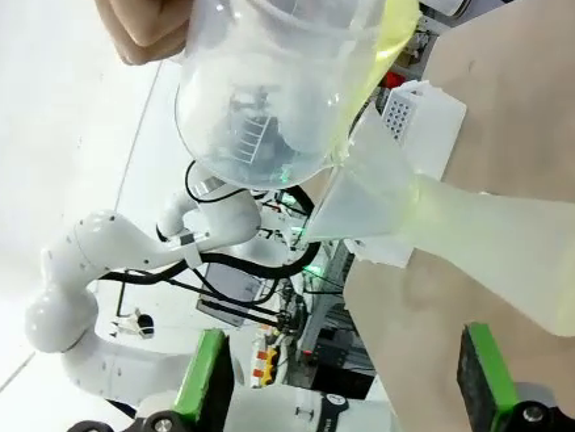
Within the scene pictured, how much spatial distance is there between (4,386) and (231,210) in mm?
3463

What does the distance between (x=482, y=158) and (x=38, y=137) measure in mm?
4426

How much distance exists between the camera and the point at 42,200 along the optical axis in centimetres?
424.1

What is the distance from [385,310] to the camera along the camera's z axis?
733mm

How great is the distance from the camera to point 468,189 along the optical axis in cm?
58.0

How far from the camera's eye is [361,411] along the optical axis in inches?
33.43

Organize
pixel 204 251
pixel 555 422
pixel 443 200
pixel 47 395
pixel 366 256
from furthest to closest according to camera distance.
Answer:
pixel 47 395 > pixel 204 251 > pixel 366 256 > pixel 443 200 > pixel 555 422

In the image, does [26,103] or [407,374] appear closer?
[407,374]

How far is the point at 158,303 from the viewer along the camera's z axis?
3465 millimetres

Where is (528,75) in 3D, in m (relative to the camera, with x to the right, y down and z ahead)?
(0.287, -0.170, 0.503)

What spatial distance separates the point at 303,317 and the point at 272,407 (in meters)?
1.195

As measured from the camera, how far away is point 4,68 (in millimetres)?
3847

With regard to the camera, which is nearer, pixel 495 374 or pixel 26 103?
pixel 495 374

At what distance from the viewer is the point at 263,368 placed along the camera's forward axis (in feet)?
6.731

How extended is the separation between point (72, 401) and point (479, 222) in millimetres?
3948

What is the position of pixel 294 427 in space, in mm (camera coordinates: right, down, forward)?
(8, 388, 815)

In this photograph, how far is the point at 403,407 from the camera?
55.3 cm

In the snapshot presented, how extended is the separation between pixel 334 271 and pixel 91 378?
1245 mm

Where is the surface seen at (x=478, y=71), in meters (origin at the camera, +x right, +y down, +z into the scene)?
(0.285, -0.219, 0.652)

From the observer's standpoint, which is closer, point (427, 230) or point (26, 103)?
point (427, 230)

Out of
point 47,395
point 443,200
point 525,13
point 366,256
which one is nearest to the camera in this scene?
point 443,200

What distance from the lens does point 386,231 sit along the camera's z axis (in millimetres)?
289

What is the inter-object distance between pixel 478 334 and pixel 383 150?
0.162 meters
